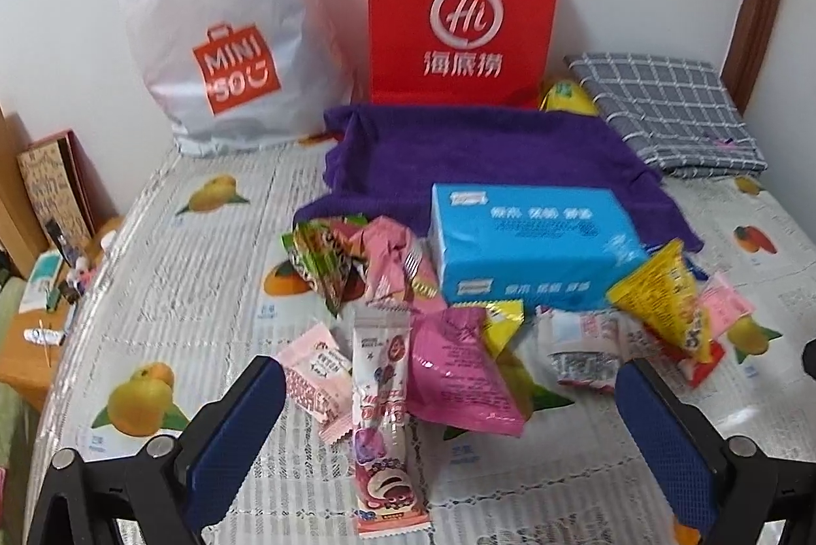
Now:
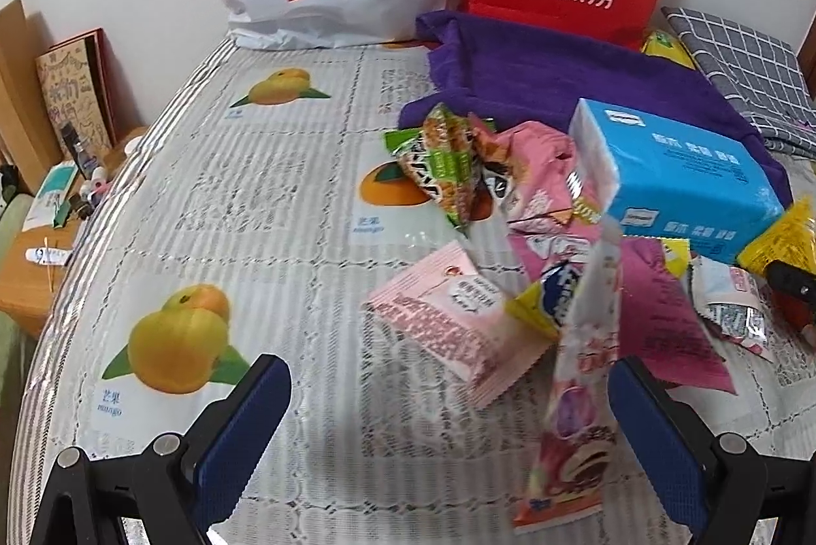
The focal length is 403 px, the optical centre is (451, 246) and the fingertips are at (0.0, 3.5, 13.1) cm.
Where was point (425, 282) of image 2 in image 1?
[299, 354]
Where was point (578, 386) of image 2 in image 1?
[365, 429]
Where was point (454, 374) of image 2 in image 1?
[316, 421]
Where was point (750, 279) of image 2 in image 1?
[606, 324]
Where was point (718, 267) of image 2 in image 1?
[570, 318]
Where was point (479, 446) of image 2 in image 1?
[331, 472]
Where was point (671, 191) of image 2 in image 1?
[498, 261]
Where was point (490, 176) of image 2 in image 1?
[359, 265]
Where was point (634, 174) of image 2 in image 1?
[460, 253]
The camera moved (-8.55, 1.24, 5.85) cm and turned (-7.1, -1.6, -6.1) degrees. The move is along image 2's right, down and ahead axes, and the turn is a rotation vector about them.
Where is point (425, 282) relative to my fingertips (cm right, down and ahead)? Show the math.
Match in image 1: (299, 354)
Lens distortion: too large to triangulate
Depth by eye ≈ 19.5 cm
Right of the camera = (x - centre x) · depth / focal length = (425 - 451) · 19.5 / 403 = -1.3 cm
Down from the camera = (y - centre y) · depth / focal length = (282 - 246) · 19.5 / 403 = 1.7 cm
From the fingertips = (right, down, depth) - fingertips = (-1.3, 1.7, 19.5) - (0.0, 3.5, 13.1) = (-1.3, -1.8, 6.4) cm
Between the fingers? no
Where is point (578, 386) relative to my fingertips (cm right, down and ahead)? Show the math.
Match in image 1: (365, 429)
Lens distortion: too large to triangulate
Depth by eye ≈ 12.3 cm
Right of the camera ≈ 4.2 cm
Down from the camera ≈ 4.6 cm
From the fingertips = (right, down, depth) - fingertips = (4.2, 4.6, 12.3) - (0.0, 3.5, 13.1) = (4.2, 1.1, -0.8) cm
Between the fingers? maybe
